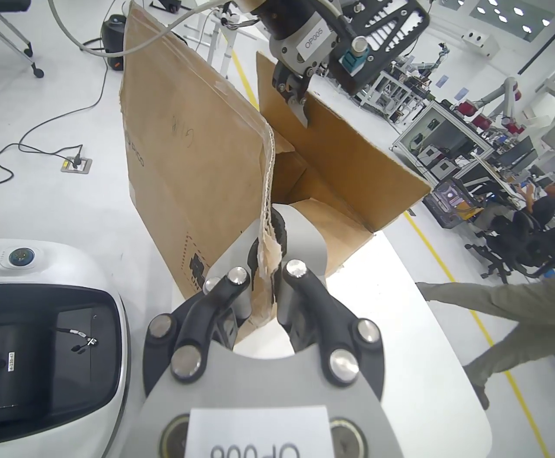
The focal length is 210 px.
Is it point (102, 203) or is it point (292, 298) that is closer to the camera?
point (292, 298)

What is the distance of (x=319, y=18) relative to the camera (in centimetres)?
18.5

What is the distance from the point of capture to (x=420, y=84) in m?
4.11

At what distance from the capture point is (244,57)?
125.00 inches

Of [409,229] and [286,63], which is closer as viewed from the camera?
[286,63]

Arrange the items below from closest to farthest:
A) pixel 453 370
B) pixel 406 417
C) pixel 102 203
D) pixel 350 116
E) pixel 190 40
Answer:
pixel 406 417 → pixel 453 370 → pixel 102 203 → pixel 190 40 → pixel 350 116

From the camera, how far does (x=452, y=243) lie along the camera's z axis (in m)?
2.20

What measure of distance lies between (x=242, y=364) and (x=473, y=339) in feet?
7.38

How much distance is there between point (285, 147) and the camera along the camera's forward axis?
0.35 m

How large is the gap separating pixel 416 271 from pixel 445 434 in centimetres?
158.1

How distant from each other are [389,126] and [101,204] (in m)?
5.08

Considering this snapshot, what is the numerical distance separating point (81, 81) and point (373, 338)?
2.18m

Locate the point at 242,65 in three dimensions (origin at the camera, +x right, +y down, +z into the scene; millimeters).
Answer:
(-382, -2270, 2908)

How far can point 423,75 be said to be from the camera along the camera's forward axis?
4.21 metres

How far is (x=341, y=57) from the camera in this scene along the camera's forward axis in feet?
0.46

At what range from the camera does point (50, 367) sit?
17.24 inches

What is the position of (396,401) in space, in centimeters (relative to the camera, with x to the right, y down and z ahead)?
(22.3, 31.0, 33.8)

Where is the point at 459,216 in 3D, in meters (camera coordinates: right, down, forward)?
(2.209, -0.078, 2.269)

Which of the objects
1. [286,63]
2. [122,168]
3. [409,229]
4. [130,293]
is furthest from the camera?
[409,229]

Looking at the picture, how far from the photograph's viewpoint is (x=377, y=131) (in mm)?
3593

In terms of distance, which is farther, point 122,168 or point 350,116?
point 350,116

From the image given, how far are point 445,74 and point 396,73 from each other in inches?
90.89

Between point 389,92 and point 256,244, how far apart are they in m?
5.55
